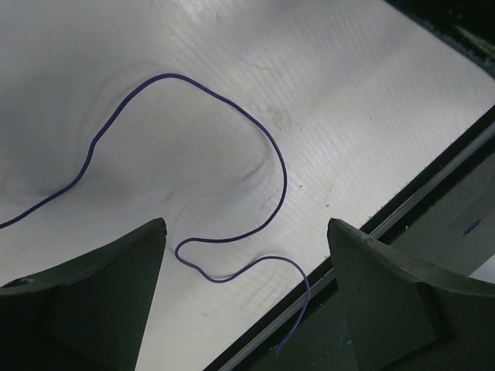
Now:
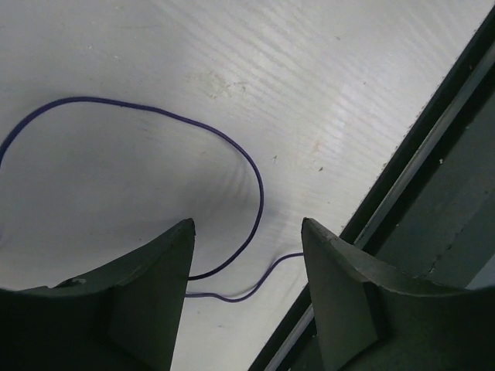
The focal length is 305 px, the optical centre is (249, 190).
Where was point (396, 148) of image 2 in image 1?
[381, 207]
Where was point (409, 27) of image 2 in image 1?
[414, 126]
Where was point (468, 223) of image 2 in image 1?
hidden
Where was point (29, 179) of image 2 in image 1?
[128, 142]
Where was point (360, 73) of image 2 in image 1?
[375, 145]
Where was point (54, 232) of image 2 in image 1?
[123, 190]
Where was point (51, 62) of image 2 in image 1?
[188, 67]
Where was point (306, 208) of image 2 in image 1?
[306, 232]
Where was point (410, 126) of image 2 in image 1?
[394, 194]
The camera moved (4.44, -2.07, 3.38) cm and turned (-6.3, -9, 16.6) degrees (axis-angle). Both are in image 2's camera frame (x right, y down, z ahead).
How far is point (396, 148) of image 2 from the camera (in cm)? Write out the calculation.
Match in image 1: (381, 207)
Lens distortion: small
With the camera's turn undone = (381, 207) rotated by (6.3, 9, -16.6) degrees = (437, 124)
Disparity in x = 437 − 396 = 41 px
Pixels from centre = 437 − 249 = 188 px
Depth = (focal length × move right − pixels from centre × move ahead) ÷ disparity = (305 × 4.44 − 188 × 3.38) ÷ 41 = (1354.2 − 635.44) ÷ 41 = 718.76 ÷ 41 = 17.5 cm
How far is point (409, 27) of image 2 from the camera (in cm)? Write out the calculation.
Match in image 1: (414, 126)
Lens distortion: small
With the camera's turn undone = (414, 126) rotated by (6.3, 9, -16.6) degrees = (455, 22)
Disparity in x = 455 − 409 = 46 px
Pixels from centre = 455 − 249 = 206 px
Depth = (focal length × move right − pixels from centre × move ahead) ÷ disparity = (305 × 4.44 − 206 × 3.38) ÷ 46 = (1354.2 − 696.28) ÷ 46 = 657.92 ÷ 46 = 14.3 cm
